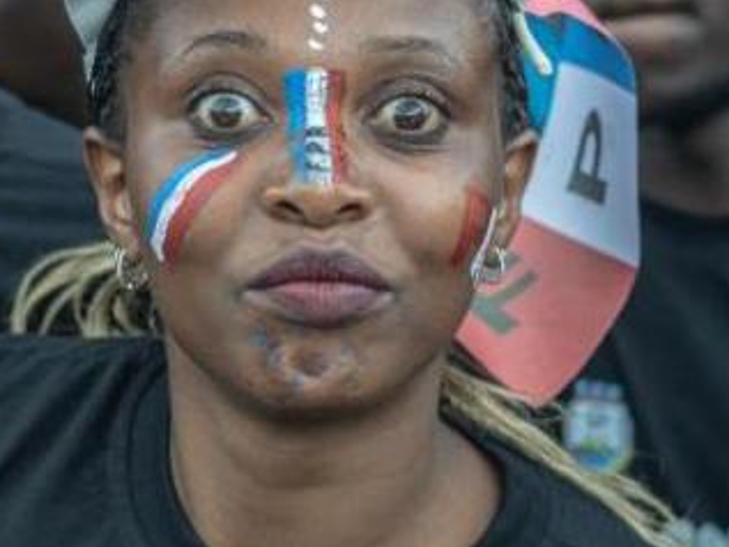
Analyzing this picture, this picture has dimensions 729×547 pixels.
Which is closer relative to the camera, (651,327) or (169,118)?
(169,118)

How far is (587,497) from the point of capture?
2.44 metres

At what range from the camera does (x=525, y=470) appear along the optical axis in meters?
2.40

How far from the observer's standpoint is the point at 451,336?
92.4 inches

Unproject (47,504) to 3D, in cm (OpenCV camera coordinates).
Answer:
(-27, 20, 234)

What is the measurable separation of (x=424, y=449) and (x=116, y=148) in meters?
0.37

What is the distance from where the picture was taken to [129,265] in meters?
2.47

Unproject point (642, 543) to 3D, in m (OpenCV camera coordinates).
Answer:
(0.24, 0.23, 2.37)

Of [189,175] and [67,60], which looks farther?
[67,60]

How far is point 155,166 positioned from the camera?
7.55 ft

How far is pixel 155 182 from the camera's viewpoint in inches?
90.6

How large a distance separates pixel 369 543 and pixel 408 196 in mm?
291

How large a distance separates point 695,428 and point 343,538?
3.30 feet

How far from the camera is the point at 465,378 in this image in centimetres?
260

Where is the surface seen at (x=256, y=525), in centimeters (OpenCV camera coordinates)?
(-9, 21, 230)

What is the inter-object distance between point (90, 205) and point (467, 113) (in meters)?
0.75

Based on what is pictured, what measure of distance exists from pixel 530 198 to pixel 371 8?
24.9 inches

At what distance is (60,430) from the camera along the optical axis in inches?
95.3

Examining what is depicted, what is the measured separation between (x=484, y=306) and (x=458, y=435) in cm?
38

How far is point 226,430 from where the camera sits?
2326mm
